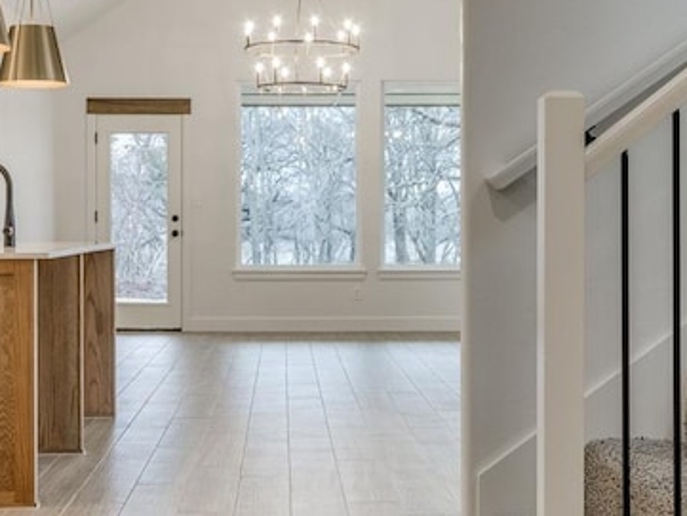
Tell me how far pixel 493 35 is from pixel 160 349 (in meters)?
5.85

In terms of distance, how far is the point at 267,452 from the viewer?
4404mm

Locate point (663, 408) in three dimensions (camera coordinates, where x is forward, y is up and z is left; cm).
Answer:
(276, -40, -86)

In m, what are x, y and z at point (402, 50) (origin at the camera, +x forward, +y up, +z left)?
(9.41, 1.97, -0.56)

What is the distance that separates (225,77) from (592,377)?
7.15m

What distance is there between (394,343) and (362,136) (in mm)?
2082

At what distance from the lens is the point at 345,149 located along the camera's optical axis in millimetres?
9555

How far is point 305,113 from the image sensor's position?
954 cm

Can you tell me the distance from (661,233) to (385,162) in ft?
22.3

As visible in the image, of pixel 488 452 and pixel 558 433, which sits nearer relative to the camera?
pixel 558 433

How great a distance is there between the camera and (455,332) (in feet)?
31.4

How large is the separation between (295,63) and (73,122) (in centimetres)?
219

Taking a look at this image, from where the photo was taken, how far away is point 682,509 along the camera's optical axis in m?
2.14

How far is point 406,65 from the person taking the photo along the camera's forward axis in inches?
371

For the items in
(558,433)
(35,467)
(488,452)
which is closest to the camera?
(558,433)

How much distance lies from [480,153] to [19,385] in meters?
1.88

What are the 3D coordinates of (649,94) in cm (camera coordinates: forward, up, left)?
(271, 44, -82)

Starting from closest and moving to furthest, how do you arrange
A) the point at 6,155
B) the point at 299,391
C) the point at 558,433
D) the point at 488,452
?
the point at 558,433, the point at 488,452, the point at 299,391, the point at 6,155

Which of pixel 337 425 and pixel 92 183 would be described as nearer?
pixel 337 425

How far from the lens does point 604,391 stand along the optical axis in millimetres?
2729

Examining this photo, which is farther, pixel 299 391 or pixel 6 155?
pixel 6 155

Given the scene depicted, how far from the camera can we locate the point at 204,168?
9.38 meters

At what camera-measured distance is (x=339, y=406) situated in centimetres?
554
